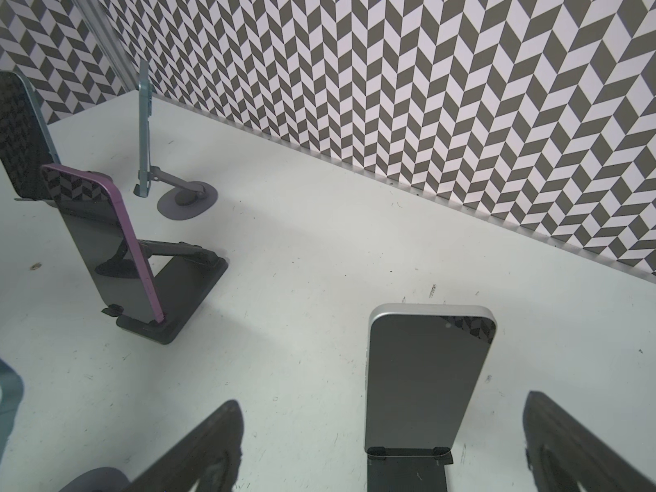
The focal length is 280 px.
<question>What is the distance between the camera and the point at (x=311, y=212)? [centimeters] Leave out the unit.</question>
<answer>44.9</answer>
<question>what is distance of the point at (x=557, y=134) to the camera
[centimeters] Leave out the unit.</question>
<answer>31.5</answer>
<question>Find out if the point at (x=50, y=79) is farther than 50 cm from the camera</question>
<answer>yes</answer>
